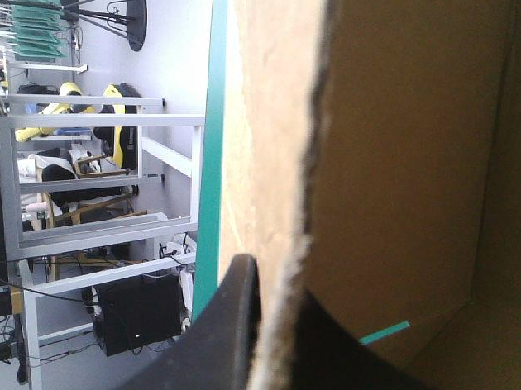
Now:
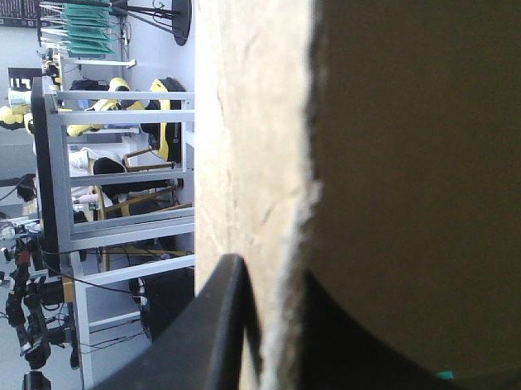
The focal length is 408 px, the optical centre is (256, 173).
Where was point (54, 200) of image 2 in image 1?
[2, 207]
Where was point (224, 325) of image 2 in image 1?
on the gripper
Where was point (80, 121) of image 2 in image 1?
[30, 124]
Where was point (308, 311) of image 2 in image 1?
on the gripper
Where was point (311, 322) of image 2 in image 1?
on the gripper
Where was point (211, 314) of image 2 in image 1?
on the gripper
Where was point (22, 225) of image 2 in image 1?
out of view
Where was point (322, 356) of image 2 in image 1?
on the gripper
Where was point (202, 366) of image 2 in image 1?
on the gripper
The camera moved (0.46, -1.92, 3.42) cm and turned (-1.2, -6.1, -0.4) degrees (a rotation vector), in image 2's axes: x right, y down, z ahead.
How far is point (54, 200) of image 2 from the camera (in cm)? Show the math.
Match in image 1: (2, 207)
Lens distortion: small
Corrected for the turn = (2, 207) rotated by (1.2, 6.1, 0.4) degrees = (59, 195)
Shift in x = 59 - 54 = 5 px, too small to triangulate
Depth by eye: about 140.1 cm
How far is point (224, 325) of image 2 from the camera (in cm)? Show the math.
Match in image 1: it moves with the camera, so can't triangulate
Depth by eye: about 8.0 cm
